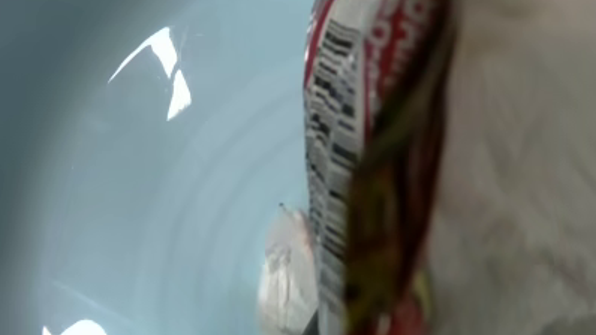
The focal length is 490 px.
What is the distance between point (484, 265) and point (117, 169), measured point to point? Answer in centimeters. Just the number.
7.6
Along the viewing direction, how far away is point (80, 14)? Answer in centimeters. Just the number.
9.0
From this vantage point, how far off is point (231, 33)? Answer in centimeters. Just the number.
9.7
